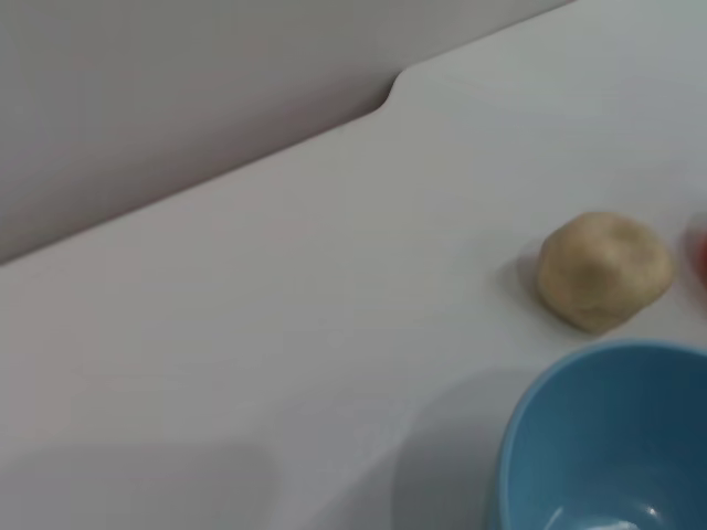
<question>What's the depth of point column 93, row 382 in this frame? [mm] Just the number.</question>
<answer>282</answer>
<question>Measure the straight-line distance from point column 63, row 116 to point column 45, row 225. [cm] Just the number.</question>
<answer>6.7</answer>
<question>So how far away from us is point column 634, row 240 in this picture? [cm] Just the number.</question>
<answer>32.5</answer>
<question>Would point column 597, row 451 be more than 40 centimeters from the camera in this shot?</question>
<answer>No.</answer>
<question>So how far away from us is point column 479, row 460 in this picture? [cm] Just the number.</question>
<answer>28.8</answer>
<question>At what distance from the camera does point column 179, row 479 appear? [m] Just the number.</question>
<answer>0.262</answer>
